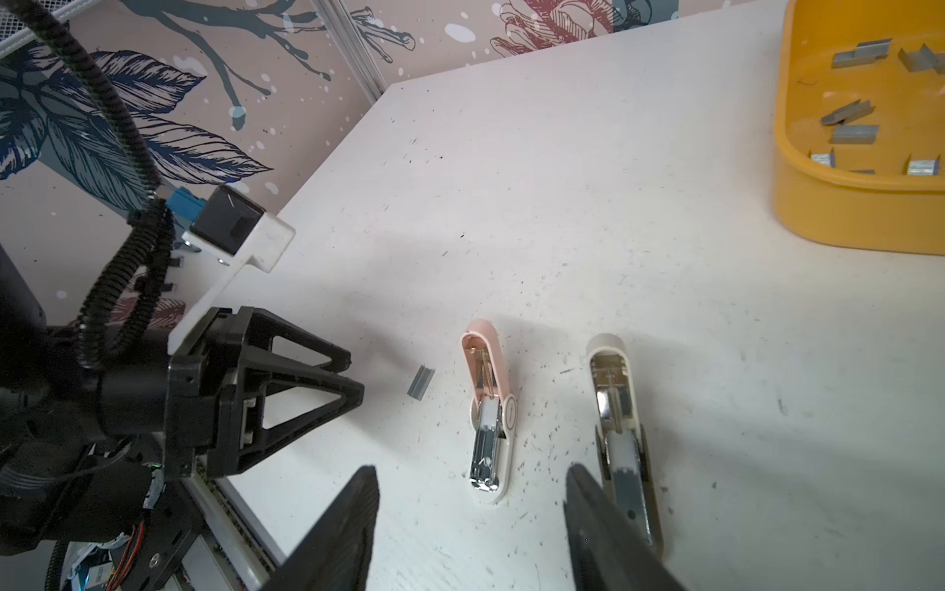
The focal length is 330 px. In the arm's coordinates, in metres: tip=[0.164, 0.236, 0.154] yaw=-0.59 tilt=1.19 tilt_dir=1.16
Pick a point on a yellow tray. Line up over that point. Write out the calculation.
Yellow tray: at (858, 222)
Spot straight below the gripper: (569, 530)
Offset right in the image ≈ 0.202 m
Offset up in the image ≈ 0.129 m
Image right, in the arm's axes = (cos(yaw), sin(yaw)) = (cos(-0.59), sin(-0.59)) = (0.831, -0.556)
Image up, in the arm's axes = (-sin(yaw), cos(yaw)) = (0.556, 0.831)
Move = offset right × image right + offset up × image up = 0.202 × (0.831, -0.556) + 0.129 × (0.556, 0.831) = (0.240, -0.005) m
Goal = tip + move = (0.164, 0.236) + (0.240, -0.005) = (0.404, 0.231) m
Distance to move = √(0.240² + (-0.005)²) = 0.240 m
Lined up before moving (within 0.02 m)? 0.240 ≥ 0.02, so no
